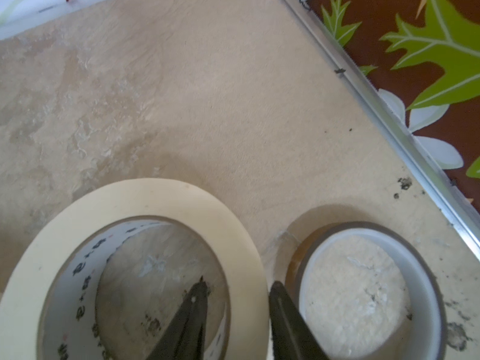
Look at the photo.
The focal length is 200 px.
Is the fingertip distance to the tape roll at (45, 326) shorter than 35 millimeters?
No.
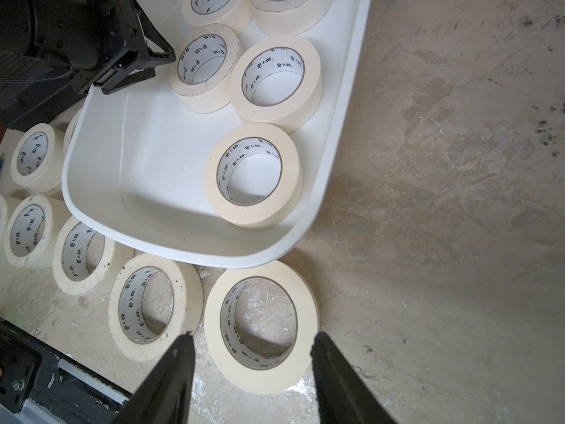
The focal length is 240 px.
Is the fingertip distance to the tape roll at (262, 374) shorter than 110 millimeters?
No.
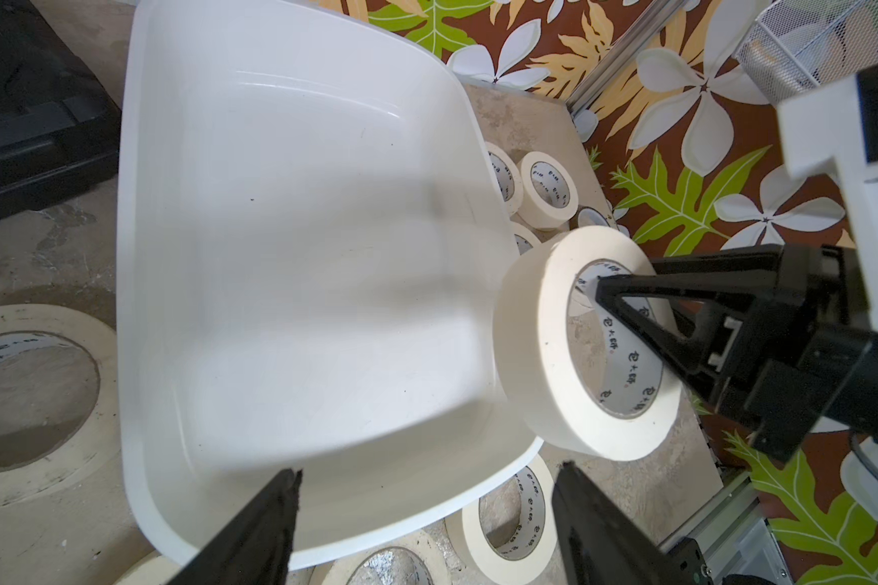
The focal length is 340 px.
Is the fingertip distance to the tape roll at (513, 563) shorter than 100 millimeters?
No.
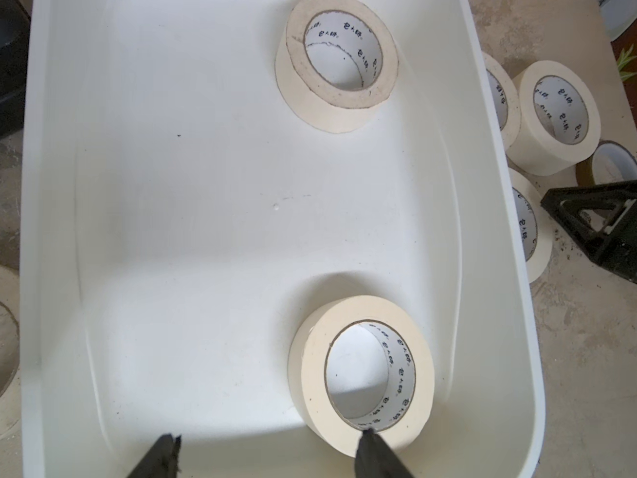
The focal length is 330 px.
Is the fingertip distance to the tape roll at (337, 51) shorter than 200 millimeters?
No.
